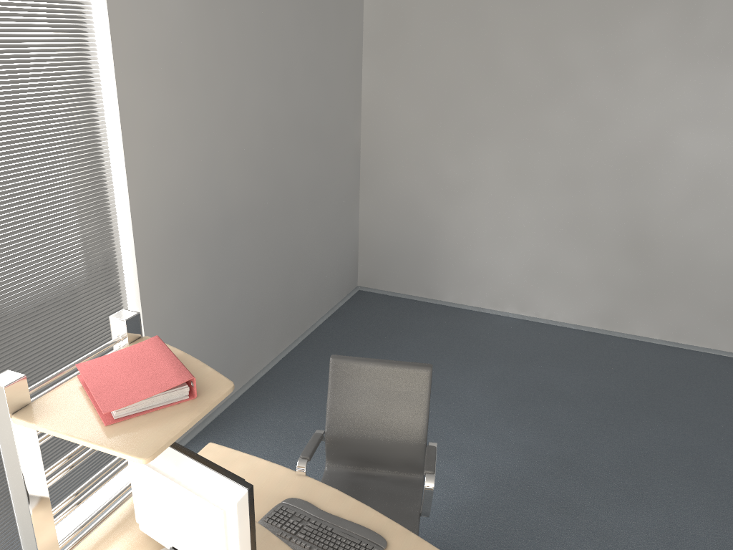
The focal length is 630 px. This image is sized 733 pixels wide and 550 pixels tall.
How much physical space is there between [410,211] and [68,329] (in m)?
3.59

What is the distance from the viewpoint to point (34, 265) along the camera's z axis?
288cm

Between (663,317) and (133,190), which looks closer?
(133,190)

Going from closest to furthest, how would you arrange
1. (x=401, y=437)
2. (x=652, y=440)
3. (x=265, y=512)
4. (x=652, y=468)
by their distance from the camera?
1. (x=265, y=512)
2. (x=401, y=437)
3. (x=652, y=468)
4. (x=652, y=440)

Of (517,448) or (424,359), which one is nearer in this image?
(517,448)

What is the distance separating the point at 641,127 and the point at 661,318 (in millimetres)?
1649

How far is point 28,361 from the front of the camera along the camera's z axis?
2930 mm

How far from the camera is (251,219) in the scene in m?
4.41

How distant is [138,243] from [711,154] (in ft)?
14.0

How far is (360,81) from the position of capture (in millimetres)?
5778

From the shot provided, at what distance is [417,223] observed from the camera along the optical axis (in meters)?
6.06

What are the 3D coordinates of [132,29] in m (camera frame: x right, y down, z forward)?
(-1.15, -1.20, 3.10)

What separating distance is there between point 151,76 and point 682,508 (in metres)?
3.76

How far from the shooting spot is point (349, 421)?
299 centimetres

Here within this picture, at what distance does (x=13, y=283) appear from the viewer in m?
2.79

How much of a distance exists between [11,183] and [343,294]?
12.4 feet

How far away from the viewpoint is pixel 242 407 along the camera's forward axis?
14.6ft

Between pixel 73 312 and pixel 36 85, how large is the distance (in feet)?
3.54

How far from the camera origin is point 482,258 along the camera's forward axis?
5932 millimetres

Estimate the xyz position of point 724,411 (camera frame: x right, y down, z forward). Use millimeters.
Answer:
(2570, 980, 4563)

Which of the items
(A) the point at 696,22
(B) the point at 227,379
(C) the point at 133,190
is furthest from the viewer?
(A) the point at 696,22

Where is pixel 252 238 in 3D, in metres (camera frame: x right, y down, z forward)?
(-0.80, -0.25, 4.46)

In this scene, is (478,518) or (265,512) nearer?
(265,512)
